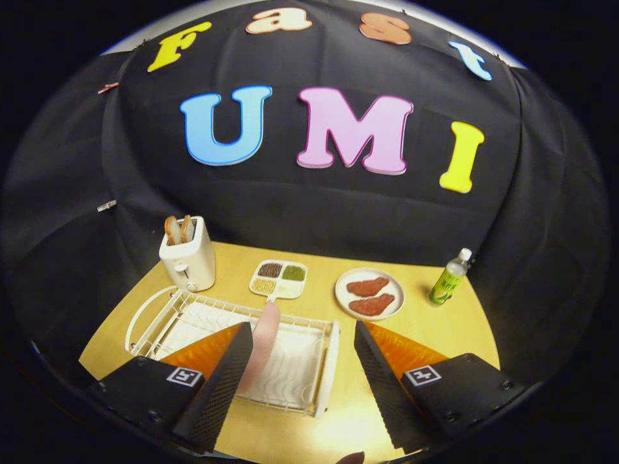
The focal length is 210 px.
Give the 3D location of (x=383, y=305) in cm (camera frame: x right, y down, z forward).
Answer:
(19.3, 21.5, 49.2)

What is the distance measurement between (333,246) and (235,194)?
41.6cm

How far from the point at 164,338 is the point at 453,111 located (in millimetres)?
1142

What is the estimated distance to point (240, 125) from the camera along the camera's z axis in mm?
568

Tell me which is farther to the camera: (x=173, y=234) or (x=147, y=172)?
(x=147, y=172)

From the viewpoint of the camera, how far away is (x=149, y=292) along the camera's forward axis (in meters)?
0.483

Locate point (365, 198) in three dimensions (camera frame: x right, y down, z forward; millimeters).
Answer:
(188, -131, 681)

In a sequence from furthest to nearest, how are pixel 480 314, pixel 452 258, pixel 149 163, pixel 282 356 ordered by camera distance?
pixel 452 258
pixel 149 163
pixel 480 314
pixel 282 356

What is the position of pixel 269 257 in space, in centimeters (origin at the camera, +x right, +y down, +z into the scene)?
(-13.6, 9.8, 70.0)

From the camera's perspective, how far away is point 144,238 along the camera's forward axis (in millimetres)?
767

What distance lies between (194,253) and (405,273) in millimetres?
627

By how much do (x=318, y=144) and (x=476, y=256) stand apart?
3.027ft

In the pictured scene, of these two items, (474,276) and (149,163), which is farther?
(474,276)

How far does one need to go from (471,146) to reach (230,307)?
3.189ft

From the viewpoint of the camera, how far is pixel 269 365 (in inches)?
13.39

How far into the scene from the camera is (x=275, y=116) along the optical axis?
55.2 centimetres

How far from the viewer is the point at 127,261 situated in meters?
0.706

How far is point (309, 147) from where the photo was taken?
0.604 meters

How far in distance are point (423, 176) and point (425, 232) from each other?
24.9 cm

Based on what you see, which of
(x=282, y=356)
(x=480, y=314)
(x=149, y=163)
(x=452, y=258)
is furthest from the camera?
(x=452, y=258)

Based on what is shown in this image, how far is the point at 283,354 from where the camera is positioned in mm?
369

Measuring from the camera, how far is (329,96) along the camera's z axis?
1.661ft

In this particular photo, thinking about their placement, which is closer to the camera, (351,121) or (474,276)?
(351,121)
